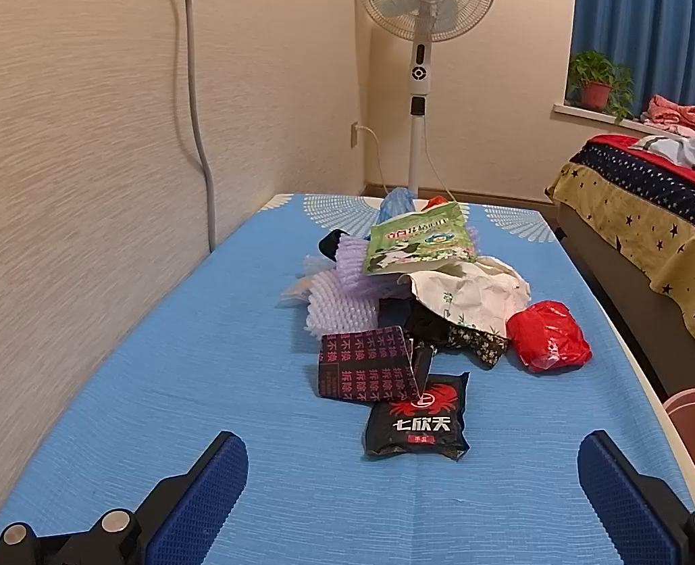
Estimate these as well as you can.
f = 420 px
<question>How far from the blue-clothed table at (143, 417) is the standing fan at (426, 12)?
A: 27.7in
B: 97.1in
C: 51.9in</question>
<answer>C</answer>
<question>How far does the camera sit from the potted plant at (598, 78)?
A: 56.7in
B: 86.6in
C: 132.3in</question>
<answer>A</answer>
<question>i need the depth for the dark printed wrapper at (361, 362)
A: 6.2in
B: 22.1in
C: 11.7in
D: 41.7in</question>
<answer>C</answer>
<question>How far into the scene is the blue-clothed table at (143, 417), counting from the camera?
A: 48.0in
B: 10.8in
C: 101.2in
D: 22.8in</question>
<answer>B</answer>
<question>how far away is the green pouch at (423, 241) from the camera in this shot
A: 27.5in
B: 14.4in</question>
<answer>B</answer>
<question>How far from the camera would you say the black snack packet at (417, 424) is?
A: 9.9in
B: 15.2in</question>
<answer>A</answer>
